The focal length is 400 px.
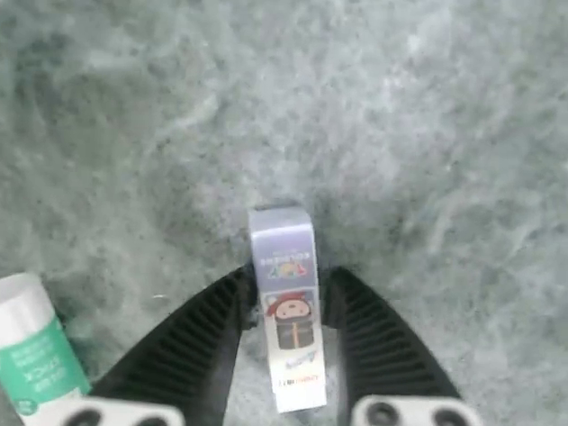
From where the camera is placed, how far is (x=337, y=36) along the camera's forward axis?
0.10 m

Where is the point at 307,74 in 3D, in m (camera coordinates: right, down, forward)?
(0.006, -0.035, 0.104)

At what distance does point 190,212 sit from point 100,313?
45 millimetres

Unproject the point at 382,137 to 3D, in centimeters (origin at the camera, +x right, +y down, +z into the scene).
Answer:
(2.6, -2.0, 10.9)

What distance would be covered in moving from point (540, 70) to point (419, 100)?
1.27 inches

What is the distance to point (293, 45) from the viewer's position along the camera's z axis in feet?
0.33

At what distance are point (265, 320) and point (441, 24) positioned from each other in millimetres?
92

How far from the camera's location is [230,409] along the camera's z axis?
13.9cm

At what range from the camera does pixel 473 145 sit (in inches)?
4.32

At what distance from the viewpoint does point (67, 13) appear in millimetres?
100

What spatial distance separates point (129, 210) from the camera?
0.379ft

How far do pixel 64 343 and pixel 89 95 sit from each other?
0.237ft

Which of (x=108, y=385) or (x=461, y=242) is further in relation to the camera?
(x=461, y=242)

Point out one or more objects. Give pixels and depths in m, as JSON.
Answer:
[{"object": "grey counter", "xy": [429, 105], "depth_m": 0.107}, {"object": "eraser", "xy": [284, 258], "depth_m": 0.112}]

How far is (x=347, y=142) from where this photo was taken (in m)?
0.11

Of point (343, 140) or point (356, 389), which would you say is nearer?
point (356, 389)

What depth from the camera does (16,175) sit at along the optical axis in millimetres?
113
